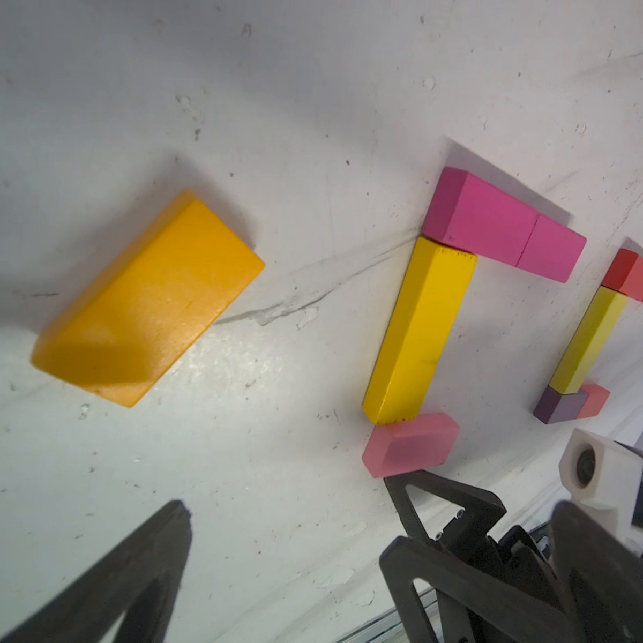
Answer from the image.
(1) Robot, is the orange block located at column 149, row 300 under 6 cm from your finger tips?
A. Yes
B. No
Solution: B. No
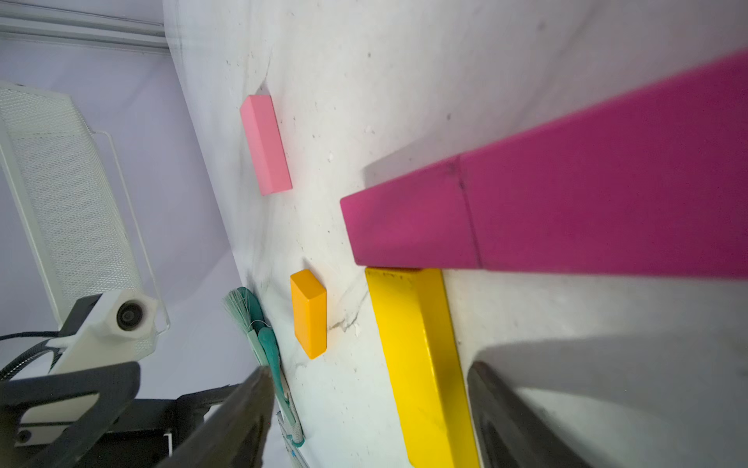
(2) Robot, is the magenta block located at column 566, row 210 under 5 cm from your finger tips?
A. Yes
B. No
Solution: B. No
